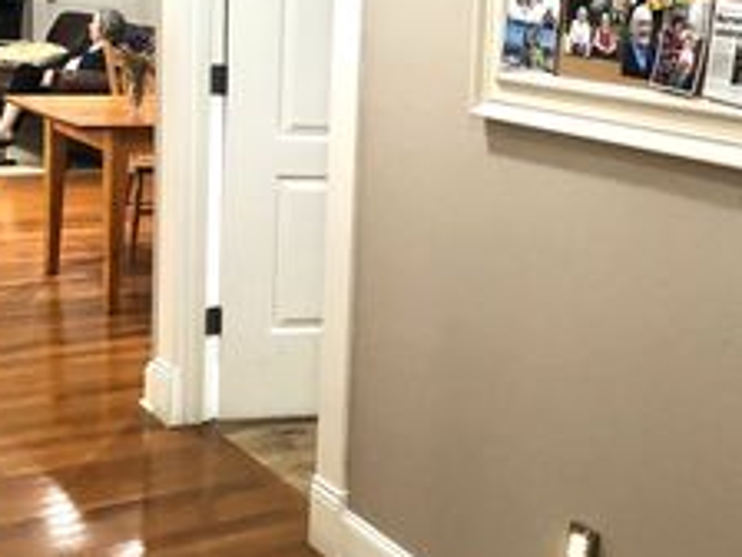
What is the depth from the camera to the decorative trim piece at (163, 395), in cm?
391.0
